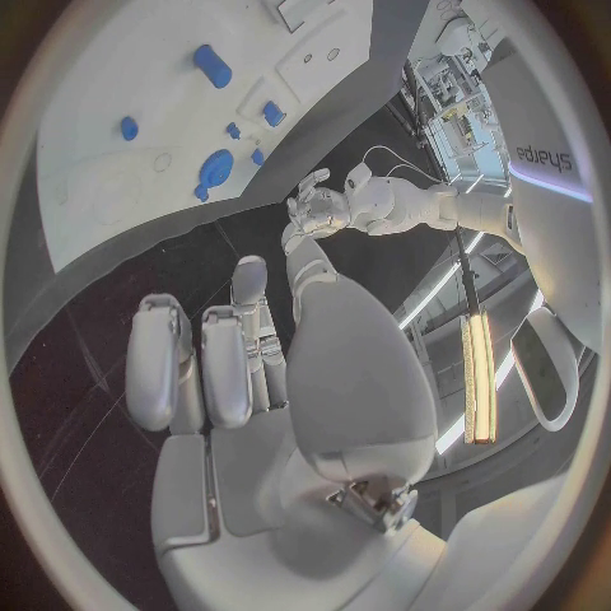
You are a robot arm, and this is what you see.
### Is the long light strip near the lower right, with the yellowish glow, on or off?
It looks lit.

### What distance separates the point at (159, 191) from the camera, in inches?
6.5 inches

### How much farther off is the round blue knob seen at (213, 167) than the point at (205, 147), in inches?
1.2 inches

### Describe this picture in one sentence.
A grey robot hand fills the foreground, with another robot arm beyond it and a white table holding several blue parts at the upper left.

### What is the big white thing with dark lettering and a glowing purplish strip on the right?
It looks like the body of a robot, marked "Sharpa".

